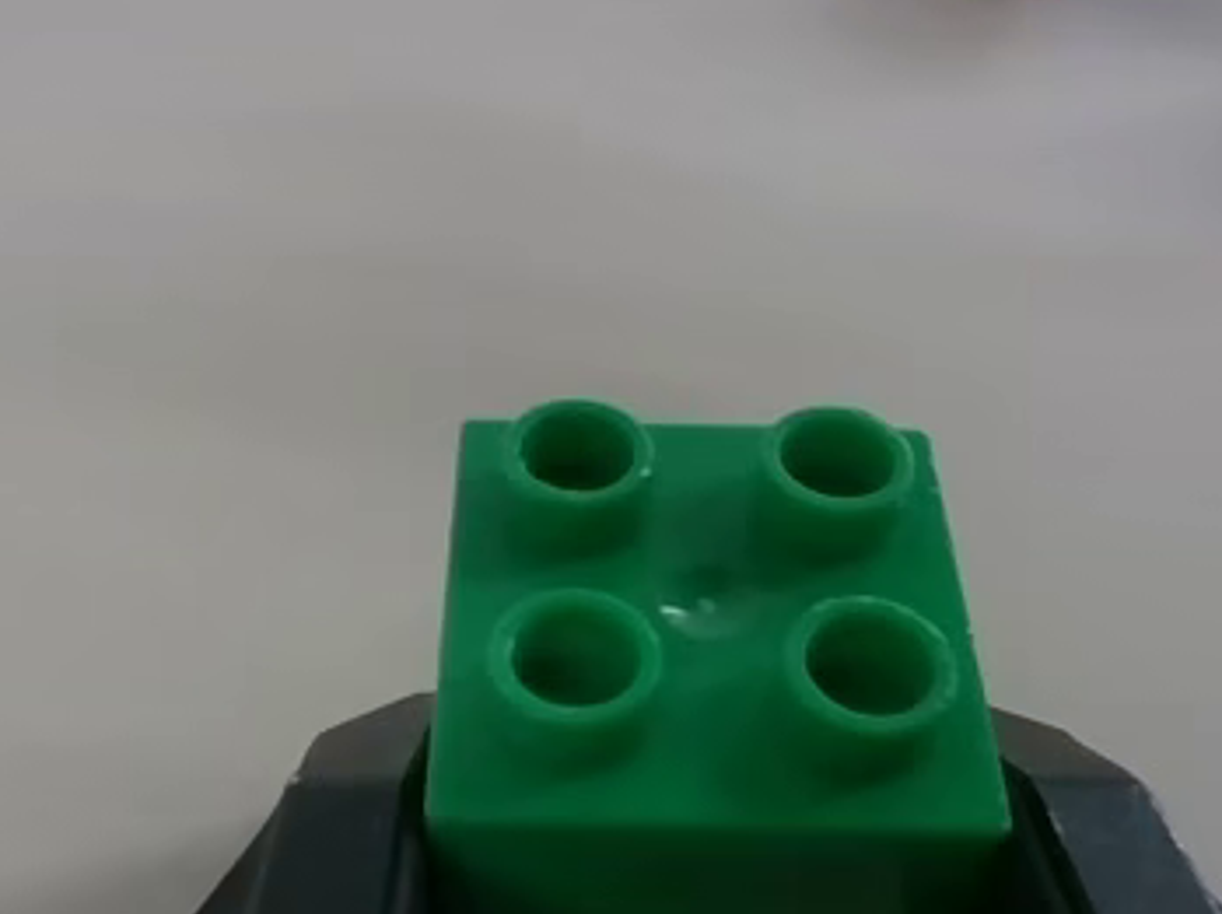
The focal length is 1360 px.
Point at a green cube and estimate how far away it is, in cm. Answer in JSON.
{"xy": [716, 726], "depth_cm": 7.5}
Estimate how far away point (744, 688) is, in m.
0.077
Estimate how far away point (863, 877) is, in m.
0.074
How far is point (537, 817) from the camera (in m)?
0.071
